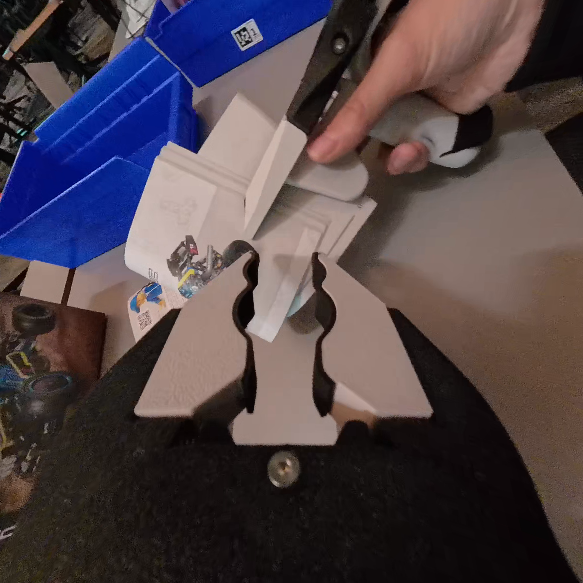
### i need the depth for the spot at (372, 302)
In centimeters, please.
9.9 cm

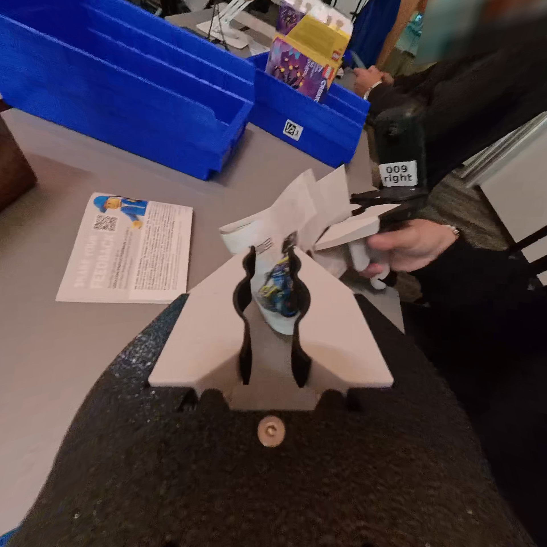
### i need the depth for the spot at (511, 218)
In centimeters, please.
240.2 cm

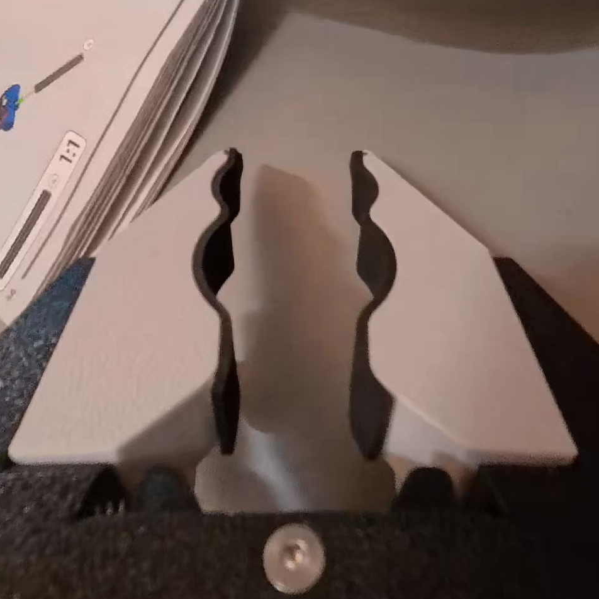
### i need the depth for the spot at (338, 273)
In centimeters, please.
15.4 cm

